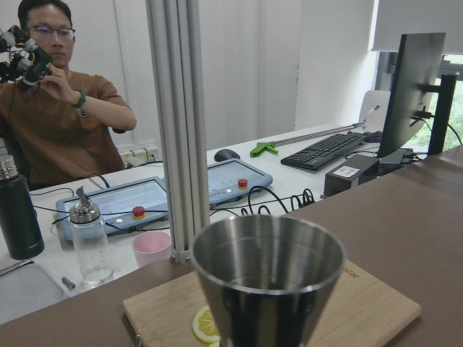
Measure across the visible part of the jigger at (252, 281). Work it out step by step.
Real size ~ 5.9 cm
Endpoints: (200, 281), (336, 281)
Apparent size = 336 - 200 = 136 px
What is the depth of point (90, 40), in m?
2.13
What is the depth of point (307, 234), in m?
0.18
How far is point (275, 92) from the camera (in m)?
2.48
